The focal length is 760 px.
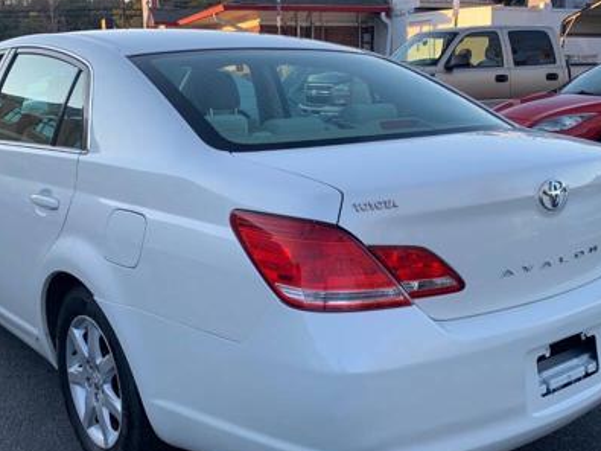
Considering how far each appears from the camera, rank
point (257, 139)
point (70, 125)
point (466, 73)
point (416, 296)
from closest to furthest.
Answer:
1. point (416, 296)
2. point (257, 139)
3. point (70, 125)
4. point (466, 73)

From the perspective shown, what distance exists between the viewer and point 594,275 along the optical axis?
2.48 m

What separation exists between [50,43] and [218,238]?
1653 mm

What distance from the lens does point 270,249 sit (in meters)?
2.03

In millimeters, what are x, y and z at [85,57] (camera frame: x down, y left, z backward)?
(-650, 830, -2975)

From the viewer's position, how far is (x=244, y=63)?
310 cm

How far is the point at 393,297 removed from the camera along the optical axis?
2.02m

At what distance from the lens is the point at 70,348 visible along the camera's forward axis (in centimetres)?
296

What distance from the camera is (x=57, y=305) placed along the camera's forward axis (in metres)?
3.05

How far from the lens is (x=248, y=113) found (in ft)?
9.14

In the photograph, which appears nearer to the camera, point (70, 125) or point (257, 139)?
point (257, 139)

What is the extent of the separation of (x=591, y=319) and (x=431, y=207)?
0.70m

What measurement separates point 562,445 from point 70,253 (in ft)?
6.73

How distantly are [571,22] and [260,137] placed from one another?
16270mm

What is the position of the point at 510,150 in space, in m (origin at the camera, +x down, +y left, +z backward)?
(-0.25, -0.69, -2.48)

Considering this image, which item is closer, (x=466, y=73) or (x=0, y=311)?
(x=0, y=311)

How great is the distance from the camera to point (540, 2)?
1129 inches

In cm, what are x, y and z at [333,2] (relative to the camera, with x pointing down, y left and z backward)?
(-827, -125, -2846)

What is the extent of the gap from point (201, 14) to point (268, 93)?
91.1ft

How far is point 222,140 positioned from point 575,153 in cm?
119

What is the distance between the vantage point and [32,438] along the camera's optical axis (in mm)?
3156

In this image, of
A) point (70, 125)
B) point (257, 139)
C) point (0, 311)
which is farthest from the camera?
point (0, 311)

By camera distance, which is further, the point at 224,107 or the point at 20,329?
the point at 20,329
